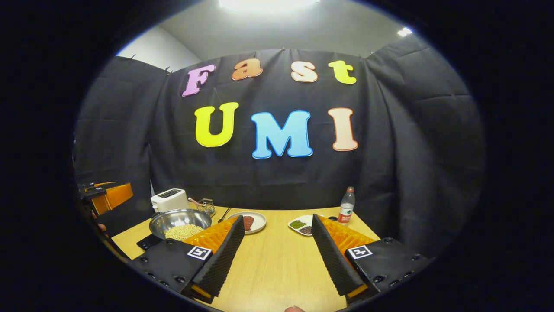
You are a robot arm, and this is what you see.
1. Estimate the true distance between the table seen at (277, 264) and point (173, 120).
121.4 cm
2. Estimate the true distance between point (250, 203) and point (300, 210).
32.0 cm
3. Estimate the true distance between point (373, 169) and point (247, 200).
84.7 cm
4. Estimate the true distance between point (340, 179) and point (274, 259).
63.6 cm
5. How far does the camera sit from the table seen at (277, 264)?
33.5 cm
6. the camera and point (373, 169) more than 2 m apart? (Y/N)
N
